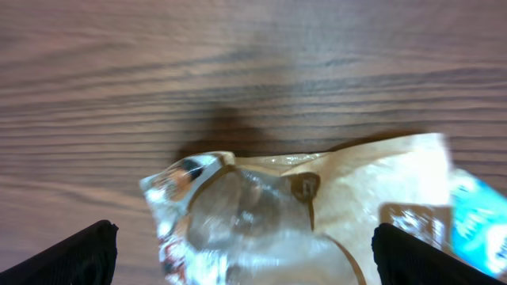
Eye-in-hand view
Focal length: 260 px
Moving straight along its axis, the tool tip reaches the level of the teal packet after 6.3 centimetres.
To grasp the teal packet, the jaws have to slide right.
